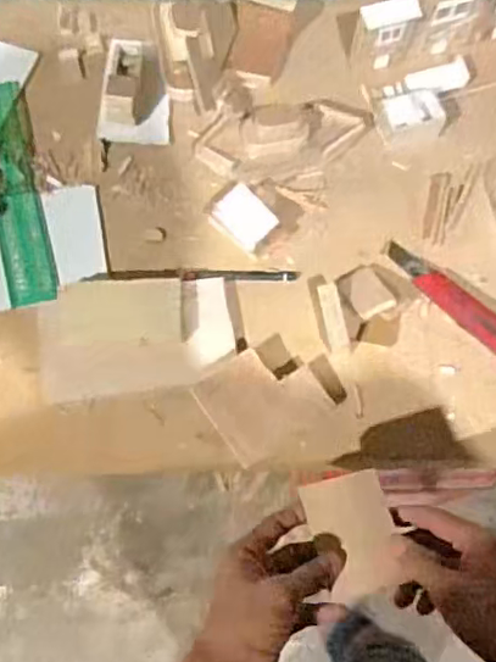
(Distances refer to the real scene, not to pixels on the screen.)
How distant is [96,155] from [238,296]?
0.208m

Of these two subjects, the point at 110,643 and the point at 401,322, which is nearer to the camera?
the point at 401,322

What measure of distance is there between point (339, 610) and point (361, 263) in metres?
0.334

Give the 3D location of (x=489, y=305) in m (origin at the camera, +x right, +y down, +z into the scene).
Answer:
(0.239, -0.025, 0.692)

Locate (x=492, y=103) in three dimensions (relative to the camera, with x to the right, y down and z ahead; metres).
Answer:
(0.261, -0.242, 0.757)

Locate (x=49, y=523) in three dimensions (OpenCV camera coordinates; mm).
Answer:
(-388, 376, 1314)

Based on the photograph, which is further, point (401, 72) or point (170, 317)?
point (401, 72)

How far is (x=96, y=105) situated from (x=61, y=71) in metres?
0.054

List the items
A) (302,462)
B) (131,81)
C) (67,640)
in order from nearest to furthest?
(302,462) → (131,81) → (67,640)

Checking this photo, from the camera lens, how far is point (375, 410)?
0.641 meters

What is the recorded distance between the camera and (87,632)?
127.0cm

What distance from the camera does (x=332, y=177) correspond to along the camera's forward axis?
0.714 metres

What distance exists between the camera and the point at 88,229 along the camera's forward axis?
0.678 m

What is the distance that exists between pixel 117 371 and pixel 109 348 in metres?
0.023

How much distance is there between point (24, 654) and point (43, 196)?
96.0cm

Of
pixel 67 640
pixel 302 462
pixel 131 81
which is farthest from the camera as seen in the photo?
pixel 67 640

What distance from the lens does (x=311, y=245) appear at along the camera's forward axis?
2.249ft

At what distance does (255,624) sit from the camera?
432mm

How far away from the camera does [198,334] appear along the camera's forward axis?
2.100 ft

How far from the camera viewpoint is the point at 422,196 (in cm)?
71.8

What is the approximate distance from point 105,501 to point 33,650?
30.6 cm

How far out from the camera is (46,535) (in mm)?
1311

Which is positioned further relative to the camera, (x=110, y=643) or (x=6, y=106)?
(x=110, y=643)
